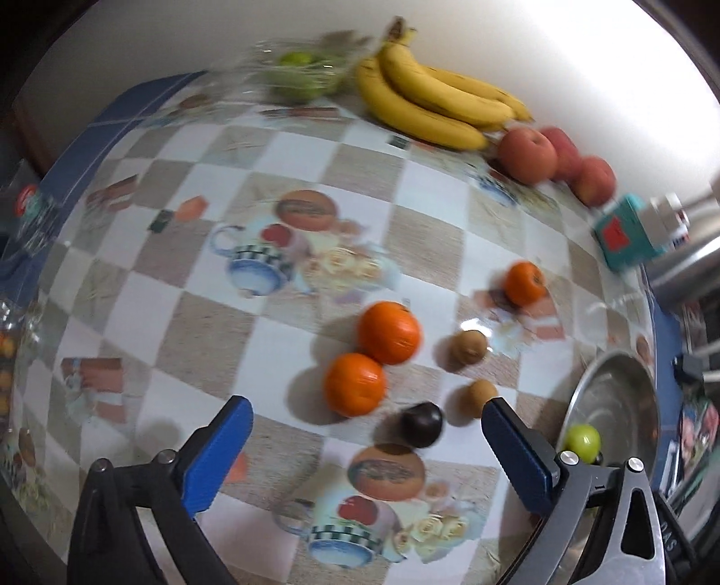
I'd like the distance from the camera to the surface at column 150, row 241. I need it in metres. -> The depth is 0.18 m.
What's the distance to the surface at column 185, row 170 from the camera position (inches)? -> Around 8 in.
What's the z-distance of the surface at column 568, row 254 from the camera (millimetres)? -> It's 236 mm away.
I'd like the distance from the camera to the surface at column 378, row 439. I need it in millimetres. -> Roughly 162 mm from the viewpoint.
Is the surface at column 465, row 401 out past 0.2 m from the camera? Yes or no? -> No
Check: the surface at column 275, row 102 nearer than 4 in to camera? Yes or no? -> No
